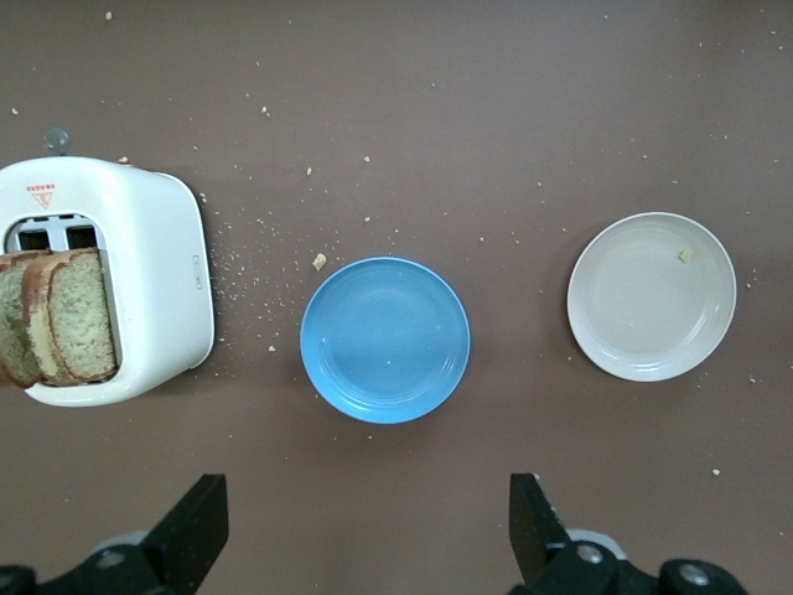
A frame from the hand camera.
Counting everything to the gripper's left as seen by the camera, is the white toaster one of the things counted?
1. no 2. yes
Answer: 2
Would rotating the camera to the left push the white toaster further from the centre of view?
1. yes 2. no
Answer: 2
